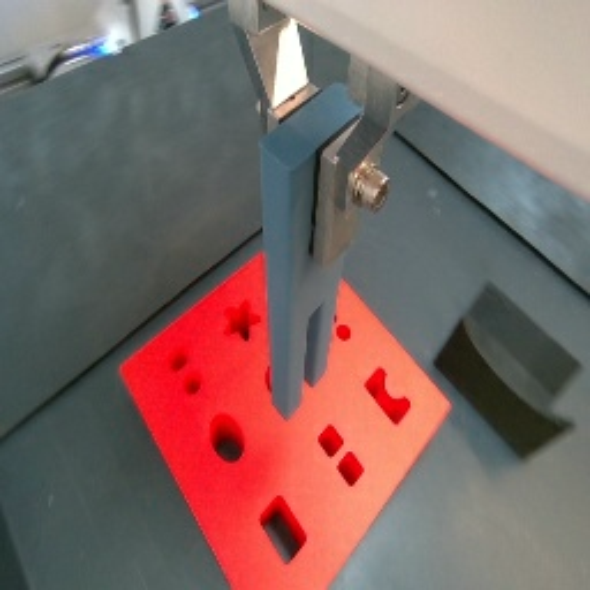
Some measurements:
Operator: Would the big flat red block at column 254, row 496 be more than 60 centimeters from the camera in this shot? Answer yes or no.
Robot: no
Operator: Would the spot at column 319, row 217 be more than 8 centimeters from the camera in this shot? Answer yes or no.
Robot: yes
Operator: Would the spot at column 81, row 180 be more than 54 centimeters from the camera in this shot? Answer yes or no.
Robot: no
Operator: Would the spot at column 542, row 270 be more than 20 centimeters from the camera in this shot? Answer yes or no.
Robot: yes
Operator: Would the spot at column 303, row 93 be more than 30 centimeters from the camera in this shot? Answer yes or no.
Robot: no
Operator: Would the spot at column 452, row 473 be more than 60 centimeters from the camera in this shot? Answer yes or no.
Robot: no
